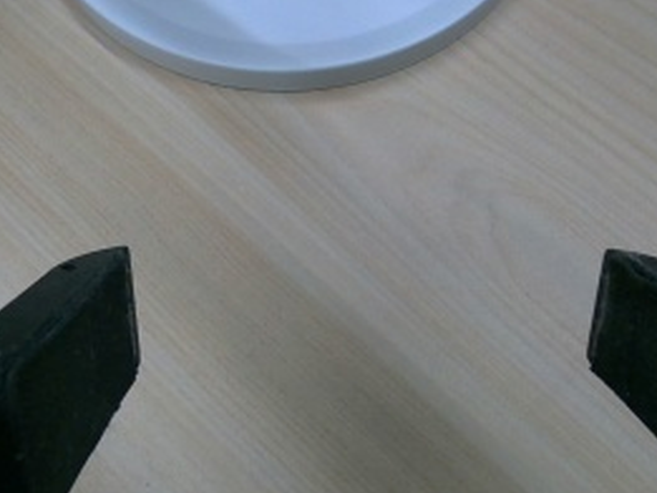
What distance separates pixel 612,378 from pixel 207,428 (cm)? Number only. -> 11.7
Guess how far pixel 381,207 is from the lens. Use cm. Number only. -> 18.8
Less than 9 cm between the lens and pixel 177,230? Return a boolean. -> False
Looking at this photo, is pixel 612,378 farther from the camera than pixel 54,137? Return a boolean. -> False
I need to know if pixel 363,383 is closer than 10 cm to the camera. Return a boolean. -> False
